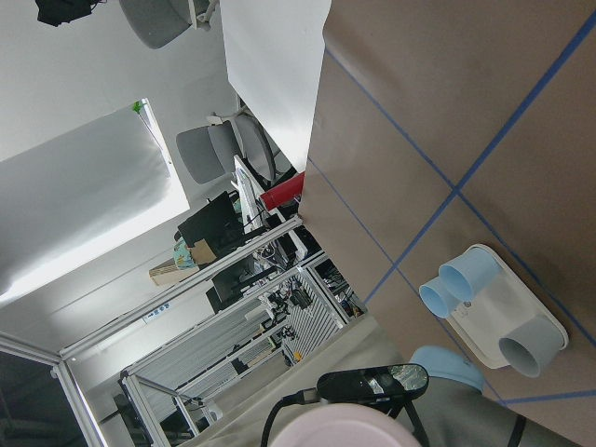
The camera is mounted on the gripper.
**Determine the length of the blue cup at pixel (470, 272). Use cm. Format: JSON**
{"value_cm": 9.5}

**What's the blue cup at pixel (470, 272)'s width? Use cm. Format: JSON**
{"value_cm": 6.5}

